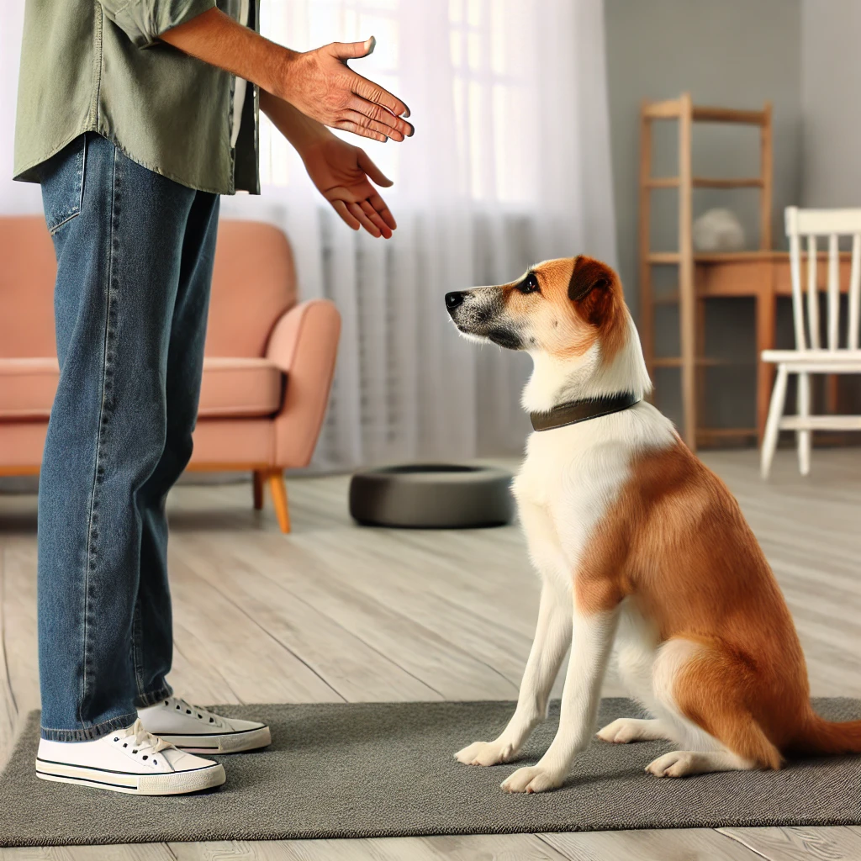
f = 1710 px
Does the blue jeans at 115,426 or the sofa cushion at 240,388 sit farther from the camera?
the sofa cushion
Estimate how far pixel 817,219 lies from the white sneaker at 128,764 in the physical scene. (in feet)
12.9 feet
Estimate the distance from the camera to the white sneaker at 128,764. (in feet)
8.8 feet
